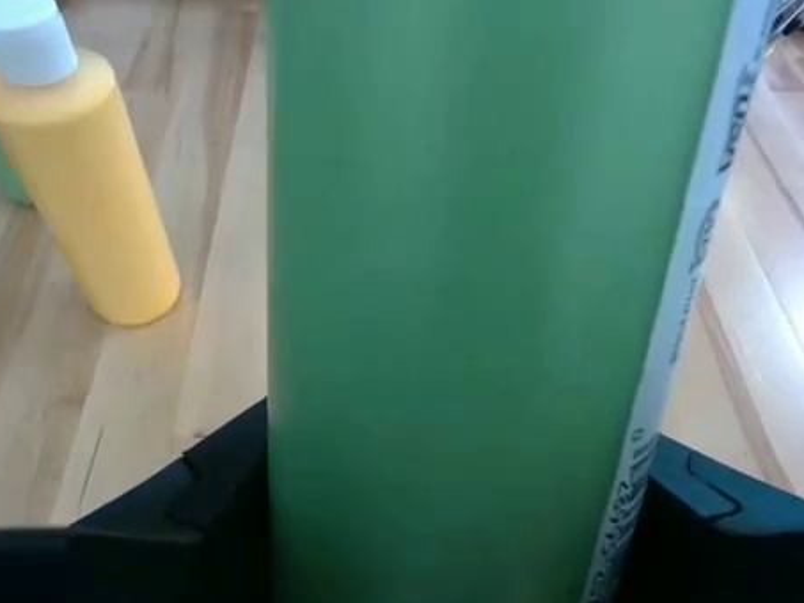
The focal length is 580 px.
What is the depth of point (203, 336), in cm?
31.3
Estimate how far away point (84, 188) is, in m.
0.233
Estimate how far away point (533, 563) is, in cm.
6.4
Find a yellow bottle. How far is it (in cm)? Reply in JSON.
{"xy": [48, 94], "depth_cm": 20.5}
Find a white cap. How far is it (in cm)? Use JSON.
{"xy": [20, 25], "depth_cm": 19.1}
